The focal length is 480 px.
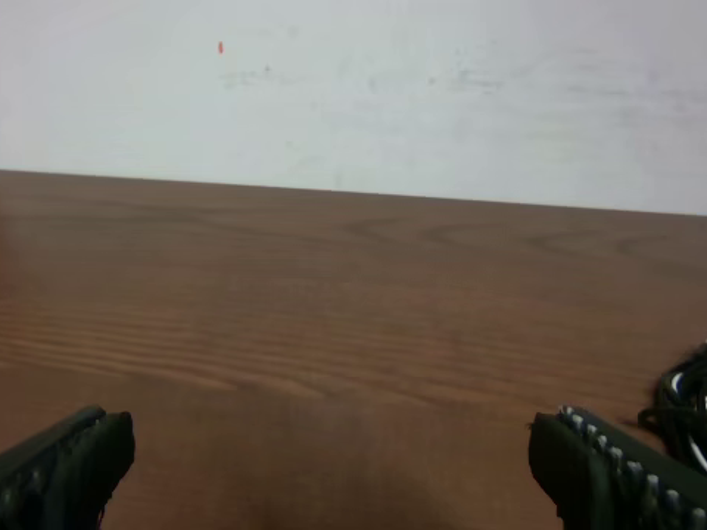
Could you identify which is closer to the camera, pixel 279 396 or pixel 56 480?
pixel 56 480

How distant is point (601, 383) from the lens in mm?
348

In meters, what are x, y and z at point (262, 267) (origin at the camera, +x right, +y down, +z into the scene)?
(-0.087, 0.002, 0.454)

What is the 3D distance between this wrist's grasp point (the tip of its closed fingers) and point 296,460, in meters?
0.20

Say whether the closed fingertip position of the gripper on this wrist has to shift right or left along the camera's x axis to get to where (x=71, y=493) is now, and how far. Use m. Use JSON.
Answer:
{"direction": "left", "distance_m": 0.043}

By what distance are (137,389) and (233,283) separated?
13.6 centimetres

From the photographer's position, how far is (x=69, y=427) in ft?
0.26

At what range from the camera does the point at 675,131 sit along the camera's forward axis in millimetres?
561

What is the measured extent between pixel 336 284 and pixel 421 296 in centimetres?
7.7

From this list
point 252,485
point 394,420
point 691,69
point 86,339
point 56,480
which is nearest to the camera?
point 56,480

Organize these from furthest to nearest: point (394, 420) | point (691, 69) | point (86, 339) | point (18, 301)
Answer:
point (691, 69), point (18, 301), point (86, 339), point (394, 420)

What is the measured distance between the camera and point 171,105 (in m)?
0.57

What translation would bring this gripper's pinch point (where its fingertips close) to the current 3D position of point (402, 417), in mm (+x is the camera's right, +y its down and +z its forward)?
(36, 65, 216)

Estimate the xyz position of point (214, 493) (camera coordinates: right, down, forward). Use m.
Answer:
(-0.076, 0.125, 0.257)

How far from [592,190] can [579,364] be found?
31.8 cm

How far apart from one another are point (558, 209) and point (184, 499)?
53.0cm

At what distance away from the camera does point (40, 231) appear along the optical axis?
490mm

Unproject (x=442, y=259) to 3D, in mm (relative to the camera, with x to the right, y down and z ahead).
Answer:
(89, -5, 485)

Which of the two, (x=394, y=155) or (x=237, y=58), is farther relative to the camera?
(x=394, y=155)

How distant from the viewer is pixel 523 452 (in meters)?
0.29

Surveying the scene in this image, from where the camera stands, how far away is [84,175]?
0.62 m

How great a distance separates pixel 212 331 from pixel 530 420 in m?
0.24

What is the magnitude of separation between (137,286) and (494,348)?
0.31 m

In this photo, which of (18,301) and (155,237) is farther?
(155,237)

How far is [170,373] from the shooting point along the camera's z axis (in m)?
0.33

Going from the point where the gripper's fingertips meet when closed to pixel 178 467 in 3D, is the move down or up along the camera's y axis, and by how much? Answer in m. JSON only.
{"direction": "down", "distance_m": 0.082}

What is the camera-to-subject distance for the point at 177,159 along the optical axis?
24.01 inches
